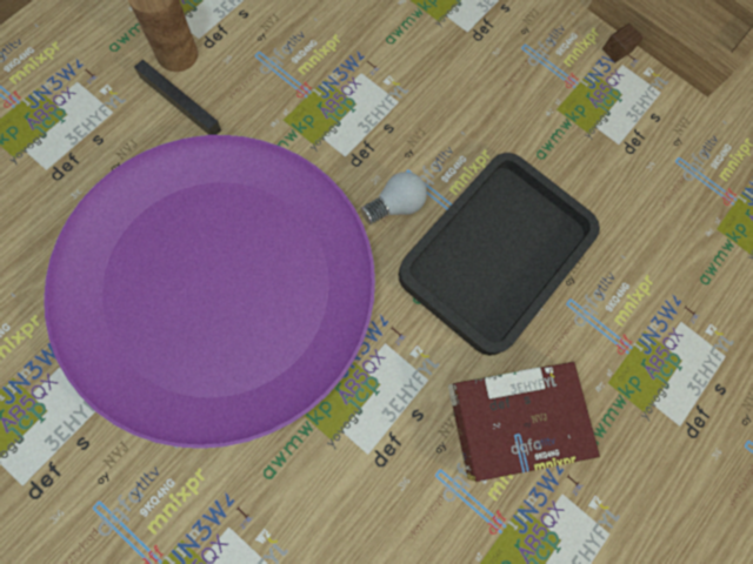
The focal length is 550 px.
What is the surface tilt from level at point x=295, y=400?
24°.

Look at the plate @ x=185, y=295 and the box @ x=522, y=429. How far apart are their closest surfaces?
7.1 centimetres.

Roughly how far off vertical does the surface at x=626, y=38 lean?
89°.

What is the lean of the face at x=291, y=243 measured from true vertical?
90°.

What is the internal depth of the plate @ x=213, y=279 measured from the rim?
1.4 centimetres.

